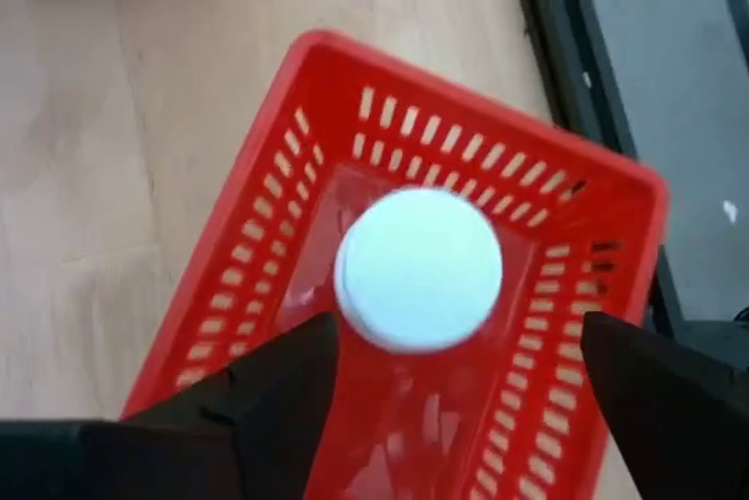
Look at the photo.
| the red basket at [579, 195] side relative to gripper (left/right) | Right |
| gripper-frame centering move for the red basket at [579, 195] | Right 40 millimetres; up 23 millimetres |
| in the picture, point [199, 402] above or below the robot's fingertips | Below |
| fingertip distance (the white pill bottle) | 23 millimetres |
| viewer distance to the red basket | 140 millimetres |
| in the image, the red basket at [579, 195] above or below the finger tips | Above |
